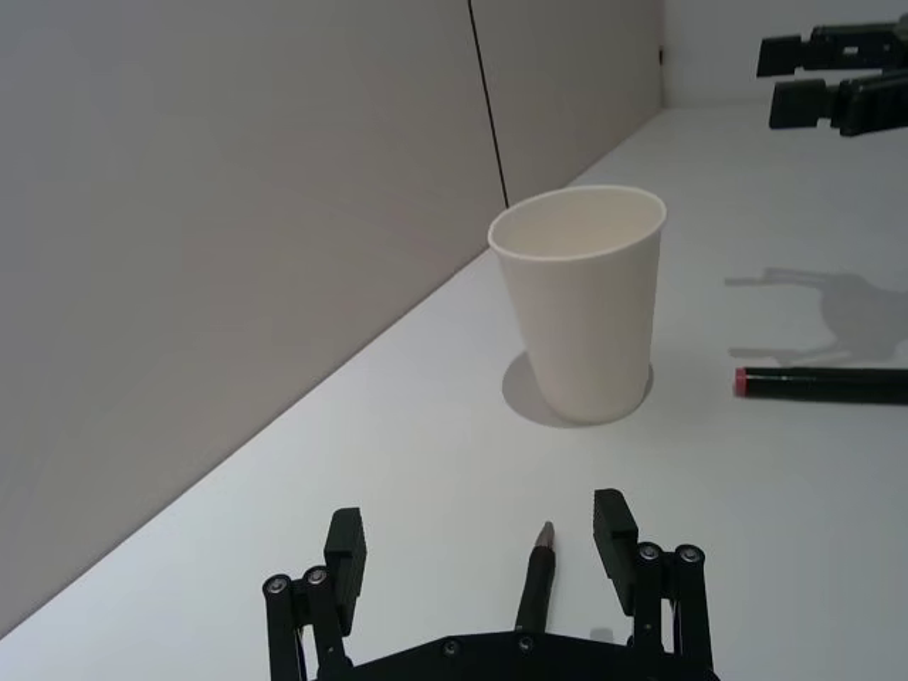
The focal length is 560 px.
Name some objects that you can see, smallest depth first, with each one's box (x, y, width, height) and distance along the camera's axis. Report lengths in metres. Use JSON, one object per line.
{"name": "black pen", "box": [515, 522, 41, 111], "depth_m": 0.224}
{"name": "white paper cup", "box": [488, 186, 179, 237], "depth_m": 0.253}
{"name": "black pen", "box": [735, 367, 173, 37], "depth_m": 0.286}

